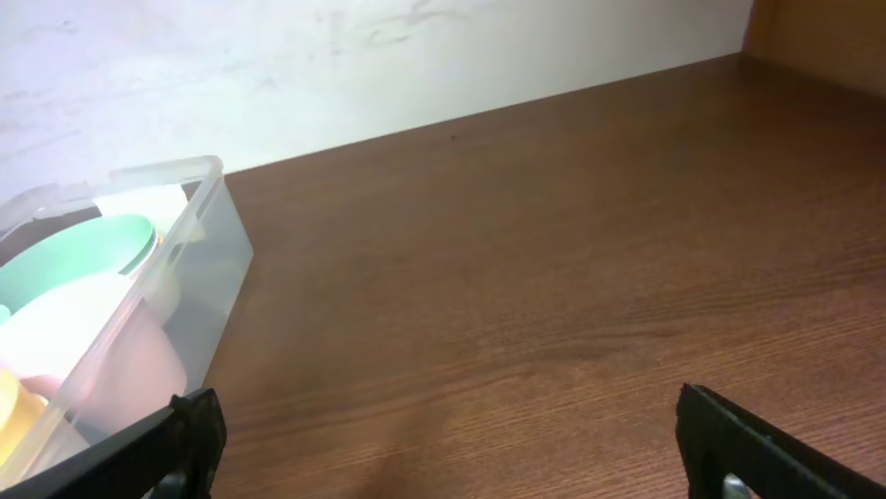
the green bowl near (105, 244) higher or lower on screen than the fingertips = Higher
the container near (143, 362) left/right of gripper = Left
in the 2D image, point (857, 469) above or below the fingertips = Below
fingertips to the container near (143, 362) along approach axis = 132 millimeters
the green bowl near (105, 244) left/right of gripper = Left
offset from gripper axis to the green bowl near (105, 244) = 291 millimeters to the left; 86 millimeters down
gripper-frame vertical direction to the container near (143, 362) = Down
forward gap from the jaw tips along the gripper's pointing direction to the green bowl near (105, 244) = 278 millimeters
